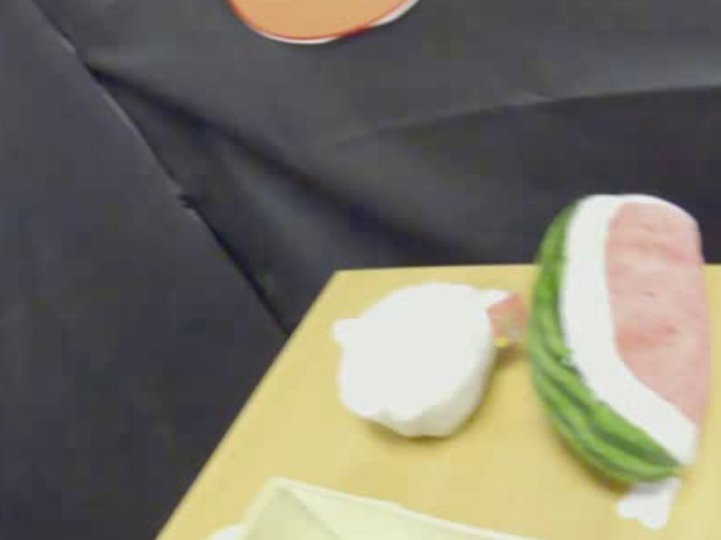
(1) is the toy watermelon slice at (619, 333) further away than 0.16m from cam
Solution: Yes
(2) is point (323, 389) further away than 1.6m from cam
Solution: No
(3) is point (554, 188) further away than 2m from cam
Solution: No
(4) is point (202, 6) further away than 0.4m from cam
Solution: Yes
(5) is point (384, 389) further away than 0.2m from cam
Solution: Yes
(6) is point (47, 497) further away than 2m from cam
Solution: No
